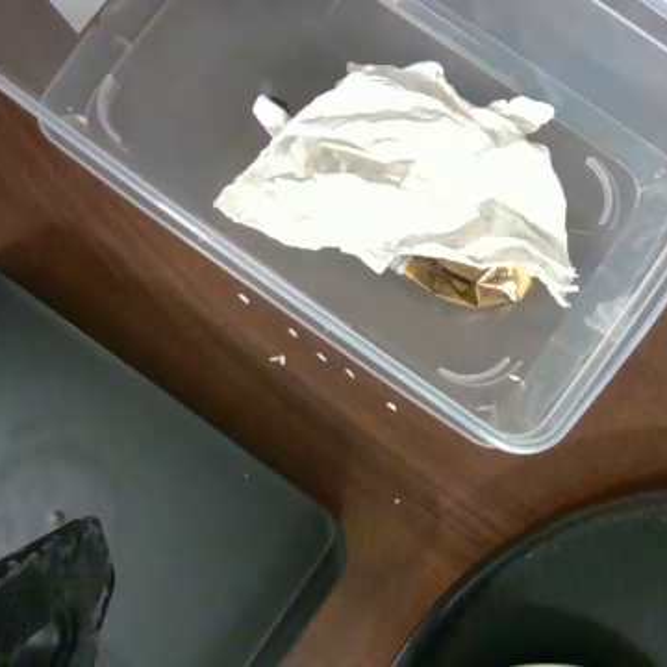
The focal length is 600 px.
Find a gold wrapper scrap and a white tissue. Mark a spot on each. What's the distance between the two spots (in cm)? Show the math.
Gold wrapper scrap: pixel (477, 288), depth: about 30.0 cm
White tissue: pixel (399, 173), depth: about 29.3 cm
Difference across the image: about 6.7 cm
Depth difference = 30.0 - 29.3 = 0.7 cm
Total distance = sqrt(difference across the image^2 + depth difference^2) = sqrt(6.7^2 + 0.7^2) = 6.7 cm
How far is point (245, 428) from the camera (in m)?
0.322
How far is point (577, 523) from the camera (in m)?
0.312
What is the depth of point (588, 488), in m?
0.321
